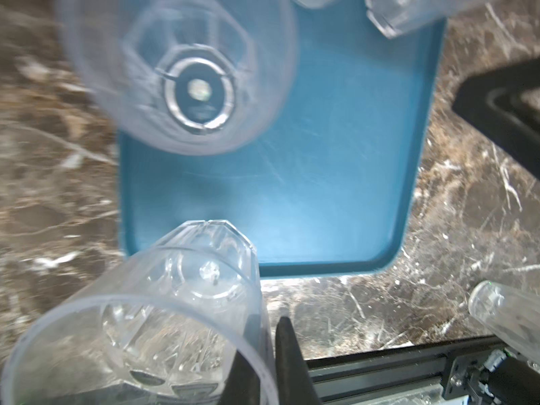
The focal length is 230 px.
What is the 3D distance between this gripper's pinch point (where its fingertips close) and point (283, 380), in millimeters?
31

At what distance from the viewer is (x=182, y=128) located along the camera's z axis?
0.171 metres

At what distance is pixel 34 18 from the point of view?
0.140 m

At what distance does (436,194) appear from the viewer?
270 mm

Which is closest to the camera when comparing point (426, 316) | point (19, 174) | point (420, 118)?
point (19, 174)

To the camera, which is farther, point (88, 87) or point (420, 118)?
point (420, 118)

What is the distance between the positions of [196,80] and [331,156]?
0.420 feet

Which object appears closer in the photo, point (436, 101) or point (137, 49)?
point (137, 49)

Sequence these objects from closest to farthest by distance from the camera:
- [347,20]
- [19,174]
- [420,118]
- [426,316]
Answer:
[19,174], [347,20], [420,118], [426,316]

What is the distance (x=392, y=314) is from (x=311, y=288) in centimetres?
12.6

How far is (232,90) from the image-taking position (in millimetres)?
177

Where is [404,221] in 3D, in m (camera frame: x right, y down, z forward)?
(0.144, 0.019, 0.246)

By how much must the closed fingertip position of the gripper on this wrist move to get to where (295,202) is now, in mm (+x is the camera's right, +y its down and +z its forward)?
(26, -51, 117)

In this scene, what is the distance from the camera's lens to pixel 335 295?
253 millimetres

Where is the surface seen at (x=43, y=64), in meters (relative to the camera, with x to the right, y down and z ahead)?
(-0.148, -0.084, 0.146)

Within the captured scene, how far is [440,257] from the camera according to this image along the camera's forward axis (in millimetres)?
292

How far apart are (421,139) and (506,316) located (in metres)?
0.241

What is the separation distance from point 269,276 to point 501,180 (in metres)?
0.326

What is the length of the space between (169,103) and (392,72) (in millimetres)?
203

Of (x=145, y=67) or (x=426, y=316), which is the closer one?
(x=145, y=67)

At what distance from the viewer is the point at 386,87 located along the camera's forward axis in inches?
8.60

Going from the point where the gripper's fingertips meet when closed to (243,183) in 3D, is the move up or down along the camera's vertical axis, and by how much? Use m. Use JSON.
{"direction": "up", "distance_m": 0.066}

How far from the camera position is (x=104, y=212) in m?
0.170

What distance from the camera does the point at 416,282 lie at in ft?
0.943

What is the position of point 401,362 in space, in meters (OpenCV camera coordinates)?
(0.175, 0.199, 0.305)

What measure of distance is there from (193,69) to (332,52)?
0.117 m

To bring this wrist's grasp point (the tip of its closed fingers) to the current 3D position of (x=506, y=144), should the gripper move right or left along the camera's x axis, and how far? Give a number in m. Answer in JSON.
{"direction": "right", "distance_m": 0.104}
